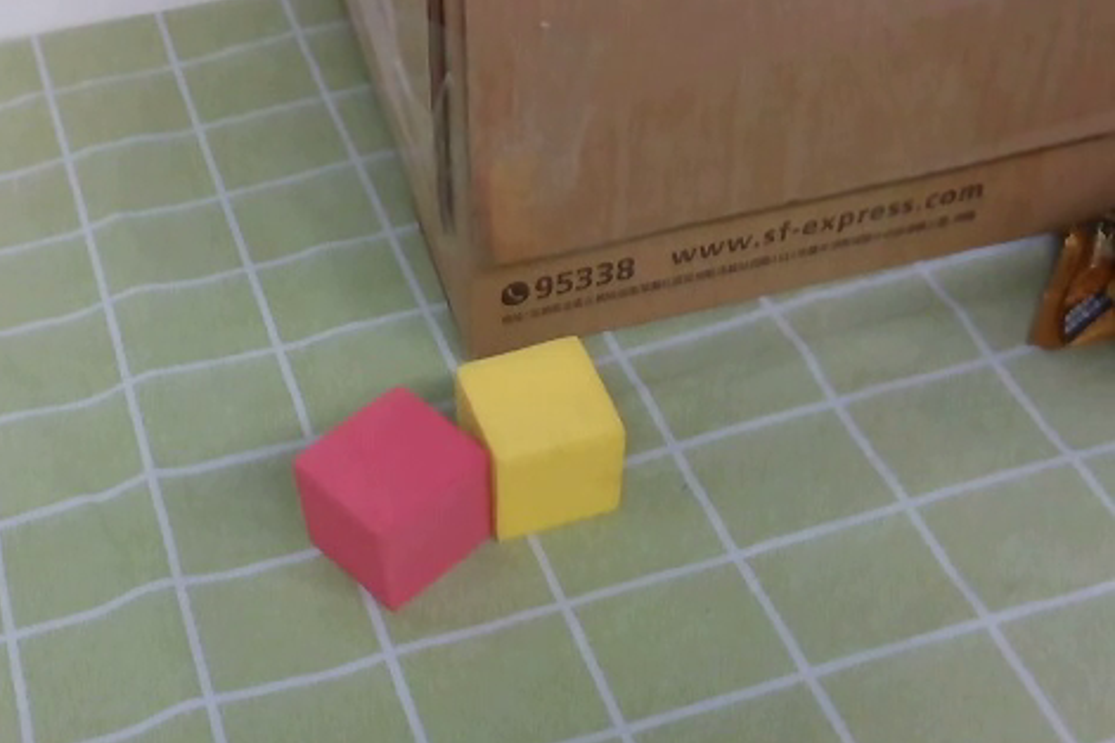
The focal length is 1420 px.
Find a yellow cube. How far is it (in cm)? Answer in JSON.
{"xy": [543, 429], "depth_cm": 39.0}
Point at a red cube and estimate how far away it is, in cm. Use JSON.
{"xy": [396, 490], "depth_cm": 38.2}
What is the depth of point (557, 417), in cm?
39.2
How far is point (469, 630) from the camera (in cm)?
39.7
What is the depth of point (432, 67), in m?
0.398
